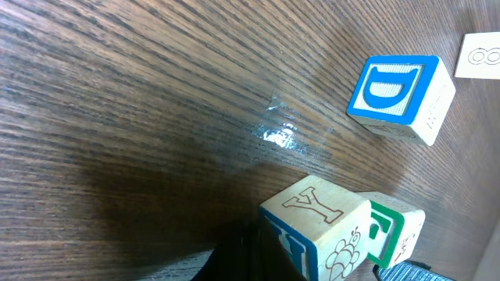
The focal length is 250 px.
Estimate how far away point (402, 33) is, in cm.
13.0
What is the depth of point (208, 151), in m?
0.081
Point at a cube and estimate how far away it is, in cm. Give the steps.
Location: (403, 94)
Opposite edges: (360, 76), (447, 111)
Apparent size = √((447 - 360)² + (111 - 76)²) = 94 px
Actual size ≈ 4.0 cm
Depth = focal length × actual size / apparent size = 250 × 4.0 / 94 = 10.6 cm
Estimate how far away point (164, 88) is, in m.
0.068
